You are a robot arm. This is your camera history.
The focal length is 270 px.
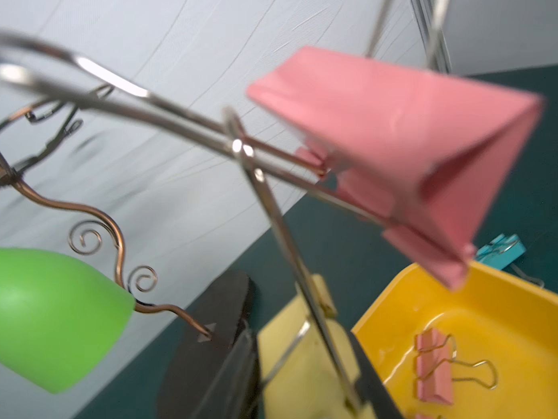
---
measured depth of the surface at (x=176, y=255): 52 cm
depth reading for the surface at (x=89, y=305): 23 cm
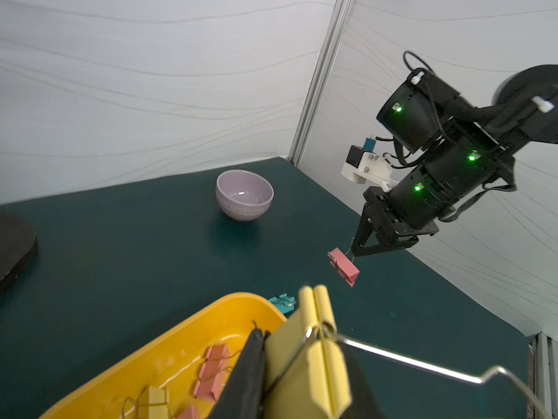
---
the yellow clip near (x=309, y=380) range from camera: 7 cm
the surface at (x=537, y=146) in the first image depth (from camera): 32 cm
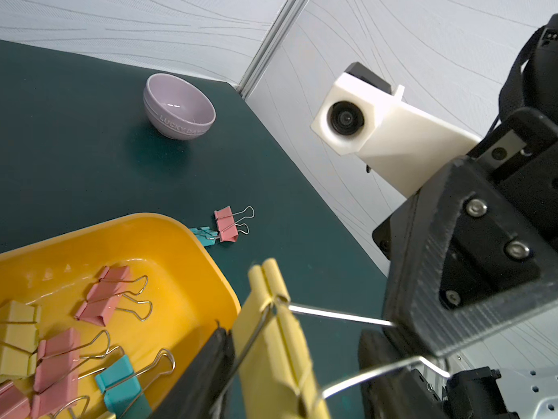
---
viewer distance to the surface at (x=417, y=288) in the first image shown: 25 cm
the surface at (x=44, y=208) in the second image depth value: 45 cm
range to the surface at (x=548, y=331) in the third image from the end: 18 cm
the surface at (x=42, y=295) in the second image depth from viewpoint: 35 cm
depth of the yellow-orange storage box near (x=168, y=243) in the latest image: 31 cm
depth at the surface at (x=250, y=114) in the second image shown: 67 cm
